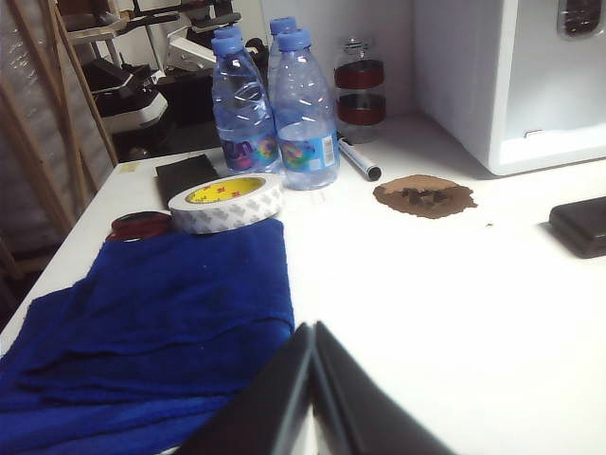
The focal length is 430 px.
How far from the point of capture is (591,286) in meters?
0.31

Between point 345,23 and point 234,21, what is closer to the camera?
point 345,23

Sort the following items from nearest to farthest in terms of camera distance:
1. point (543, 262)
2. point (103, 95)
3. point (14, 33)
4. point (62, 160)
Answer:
point (543, 262), point (14, 33), point (62, 160), point (103, 95)

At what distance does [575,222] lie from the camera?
1.110 feet

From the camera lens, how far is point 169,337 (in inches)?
11.35

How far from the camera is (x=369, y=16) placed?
56.7 cm

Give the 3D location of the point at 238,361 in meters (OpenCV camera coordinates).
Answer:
(-0.046, 0.083, 0.269)

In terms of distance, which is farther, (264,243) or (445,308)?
(264,243)

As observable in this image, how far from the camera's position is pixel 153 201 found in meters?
0.52

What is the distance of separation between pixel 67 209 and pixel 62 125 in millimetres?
328

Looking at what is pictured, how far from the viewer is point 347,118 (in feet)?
1.89

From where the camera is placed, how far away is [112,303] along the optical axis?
1.064 ft

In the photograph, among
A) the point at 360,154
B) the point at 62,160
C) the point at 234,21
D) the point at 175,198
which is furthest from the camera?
the point at 234,21

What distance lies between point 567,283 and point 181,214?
0.33m

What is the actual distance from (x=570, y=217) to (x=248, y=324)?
26.5cm

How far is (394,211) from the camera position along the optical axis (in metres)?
0.43

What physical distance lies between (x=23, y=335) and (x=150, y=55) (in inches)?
134.39

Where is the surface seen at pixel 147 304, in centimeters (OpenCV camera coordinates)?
(-12.2, 5.6, 32.0)

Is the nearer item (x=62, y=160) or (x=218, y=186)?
(x=218, y=186)

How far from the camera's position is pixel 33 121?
1.49 metres

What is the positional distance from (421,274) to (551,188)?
0.596 ft

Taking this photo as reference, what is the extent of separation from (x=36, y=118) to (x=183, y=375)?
1598 mm

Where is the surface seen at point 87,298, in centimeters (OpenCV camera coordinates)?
(-17.8, 5.5, 34.3)
